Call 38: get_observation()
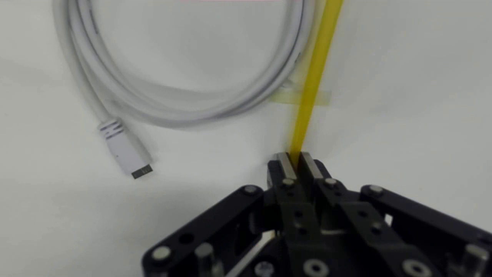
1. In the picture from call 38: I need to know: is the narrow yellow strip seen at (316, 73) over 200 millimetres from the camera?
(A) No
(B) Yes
(A) No
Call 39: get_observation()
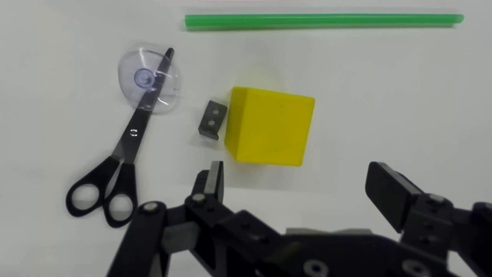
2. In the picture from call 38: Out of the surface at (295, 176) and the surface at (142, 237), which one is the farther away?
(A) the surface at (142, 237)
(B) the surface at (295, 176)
(A) the surface at (142, 237)
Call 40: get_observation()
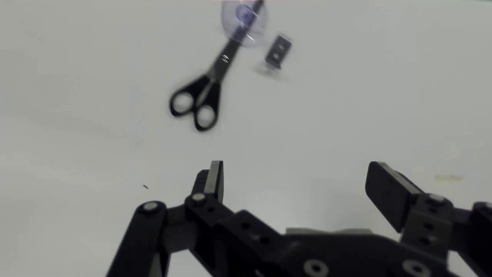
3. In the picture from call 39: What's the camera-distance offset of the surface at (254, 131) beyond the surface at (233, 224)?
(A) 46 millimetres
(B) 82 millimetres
(B) 82 millimetres
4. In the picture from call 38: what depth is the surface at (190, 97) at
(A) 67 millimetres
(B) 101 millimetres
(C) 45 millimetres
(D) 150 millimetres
(D) 150 millimetres
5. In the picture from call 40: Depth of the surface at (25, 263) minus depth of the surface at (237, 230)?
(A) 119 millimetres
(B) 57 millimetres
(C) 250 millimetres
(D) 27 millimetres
(C) 250 millimetres
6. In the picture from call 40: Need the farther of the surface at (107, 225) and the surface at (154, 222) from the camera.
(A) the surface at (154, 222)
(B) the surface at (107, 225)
(B) the surface at (107, 225)
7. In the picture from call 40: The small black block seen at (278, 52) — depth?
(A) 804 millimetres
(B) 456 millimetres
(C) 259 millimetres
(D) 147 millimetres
(C) 259 millimetres
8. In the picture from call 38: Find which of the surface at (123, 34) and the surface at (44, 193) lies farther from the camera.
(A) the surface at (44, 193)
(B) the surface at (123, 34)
(A) the surface at (44, 193)
